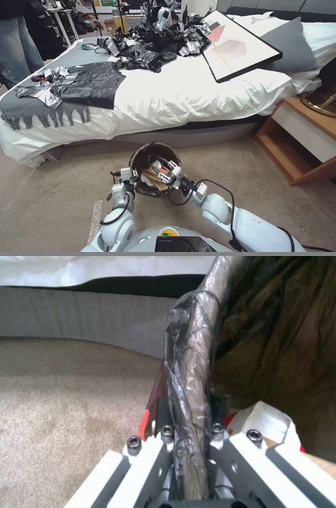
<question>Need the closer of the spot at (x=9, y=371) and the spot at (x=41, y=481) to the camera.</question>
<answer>spot at (x=41, y=481)</answer>
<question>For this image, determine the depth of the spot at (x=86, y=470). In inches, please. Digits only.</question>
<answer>15.3</answer>
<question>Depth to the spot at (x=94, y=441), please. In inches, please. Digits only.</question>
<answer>16.5</answer>
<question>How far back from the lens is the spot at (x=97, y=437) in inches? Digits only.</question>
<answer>16.8</answer>
